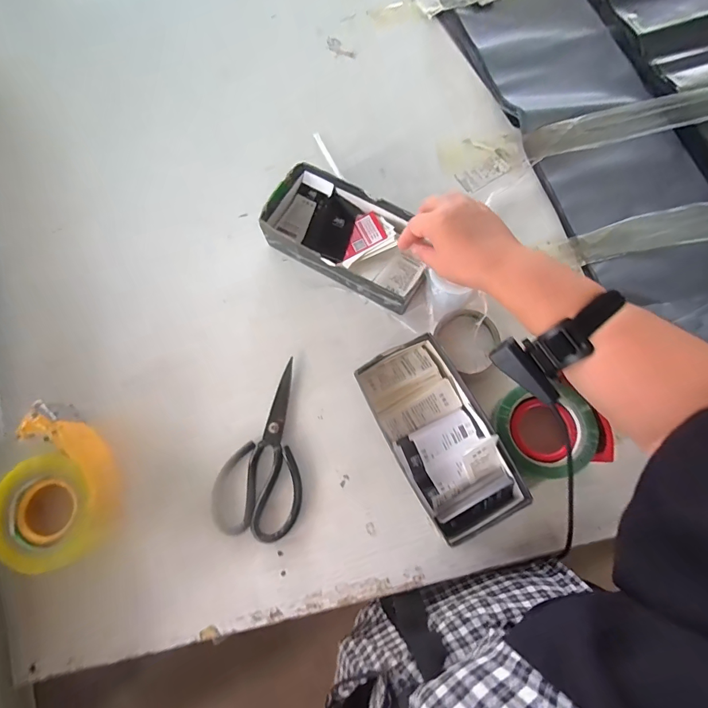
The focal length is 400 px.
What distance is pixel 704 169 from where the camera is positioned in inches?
22.35

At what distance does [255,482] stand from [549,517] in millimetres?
348

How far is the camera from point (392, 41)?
663 mm

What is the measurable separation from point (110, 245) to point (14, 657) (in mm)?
525

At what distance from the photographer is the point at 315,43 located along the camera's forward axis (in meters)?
0.660

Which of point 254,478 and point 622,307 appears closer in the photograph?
point 622,307

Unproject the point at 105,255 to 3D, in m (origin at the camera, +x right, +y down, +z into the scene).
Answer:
(-0.381, -0.152, 0.610)

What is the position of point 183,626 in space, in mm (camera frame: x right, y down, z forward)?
(-188, 302, 439)

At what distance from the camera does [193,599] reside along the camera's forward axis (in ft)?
1.461

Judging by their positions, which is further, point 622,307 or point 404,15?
point 404,15

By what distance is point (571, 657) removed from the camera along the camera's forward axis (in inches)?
7.41

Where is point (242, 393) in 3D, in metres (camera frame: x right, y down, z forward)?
(-0.143, 0.051, 0.507)

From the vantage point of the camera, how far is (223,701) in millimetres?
1326

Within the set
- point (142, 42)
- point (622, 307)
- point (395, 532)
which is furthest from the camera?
point (142, 42)

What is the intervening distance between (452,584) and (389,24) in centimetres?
85.2

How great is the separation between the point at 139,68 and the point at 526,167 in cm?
69.2

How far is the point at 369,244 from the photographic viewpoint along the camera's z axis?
52.4 centimetres

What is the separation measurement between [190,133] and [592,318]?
65.9 cm

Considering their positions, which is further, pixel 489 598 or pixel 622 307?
pixel 489 598

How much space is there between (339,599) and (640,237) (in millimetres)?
588

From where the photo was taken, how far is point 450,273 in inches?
15.68

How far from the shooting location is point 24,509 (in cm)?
43.7

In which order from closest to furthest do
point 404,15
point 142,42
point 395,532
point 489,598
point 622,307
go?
1. point 622,307
2. point 489,598
3. point 395,532
4. point 404,15
5. point 142,42
